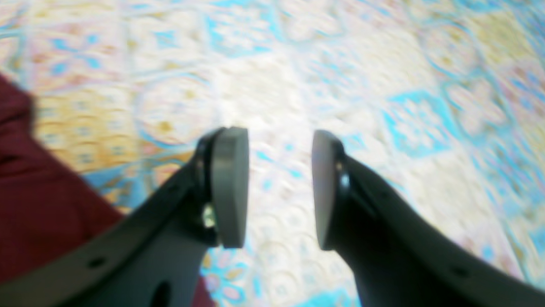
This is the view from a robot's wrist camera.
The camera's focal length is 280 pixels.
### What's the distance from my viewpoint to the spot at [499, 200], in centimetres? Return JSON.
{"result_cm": 31.7}

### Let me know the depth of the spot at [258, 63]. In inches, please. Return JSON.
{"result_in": 12.8}

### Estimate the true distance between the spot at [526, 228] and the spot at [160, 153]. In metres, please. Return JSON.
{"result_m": 0.409}

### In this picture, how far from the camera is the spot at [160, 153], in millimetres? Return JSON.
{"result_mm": 279}

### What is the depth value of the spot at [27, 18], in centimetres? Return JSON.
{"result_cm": 30.0}

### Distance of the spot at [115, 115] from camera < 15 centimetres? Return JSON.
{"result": false}

